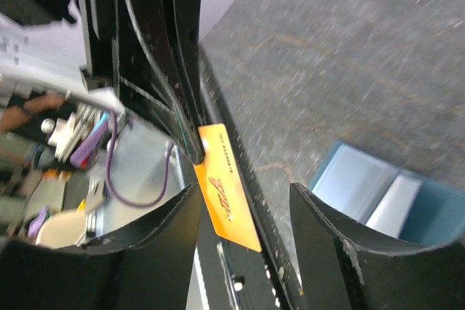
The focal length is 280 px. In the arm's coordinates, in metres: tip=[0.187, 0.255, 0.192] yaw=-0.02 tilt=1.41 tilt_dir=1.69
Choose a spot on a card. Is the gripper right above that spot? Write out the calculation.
Card: at (228, 187)
Where the gripper would land: (372, 236)
Error right in the picture: about -0.026 m
Error up in the picture: about 0.010 m
Picture right, in the arm's axes = (cos(yaw), sin(yaw)) = (cos(-0.02), sin(-0.02)) = (1.000, -0.020)
Picture up, in the arm's axes = (-sin(yaw), cos(yaw)) = (0.020, 1.000)
Move = error right * picture right + error up * picture up = -0.026 * (1.000, -0.020) + 0.010 * (0.020, 1.000) = (-0.026, 0.011) m
Target = tip + move = (0.187, 0.255) + (-0.026, 0.011) = (0.161, 0.266) m
Distance to move = sqrt((-0.026)^2 + 0.011^2) = 0.028 m
Lined up (within 0.02 m)? 0.028 >= 0.02, so no
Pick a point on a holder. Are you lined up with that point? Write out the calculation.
Holder: at (388, 200)
Where the gripper would land: (372, 236)
Error right in the picture: about 0.026 m
Error up in the picture: about 0.027 m
Picture right, in the arm's axes = (cos(yaw), sin(yaw)) = (cos(-0.02), sin(-0.02)) = (1.000, -0.020)
Picture up, in the arm's axes = (-sin(yaw), cos(yaw)) = (0.020, 1.000)
Move = error right * picture right + error up * picture up = 0.026 * (1.000, -0.020) + 0.027 * (0.020, 1.000) = (0.027, 0.026) m
Target = tip + move = (0.187, 0.255) + (0.027, 0.026) = (0.214, 0.281) m
Distance to move = sqrt(0.027^2 + 0.026^2) = 0.037 m
Lined up (within 0.02 m)? 0.037 >= 0.02, so no
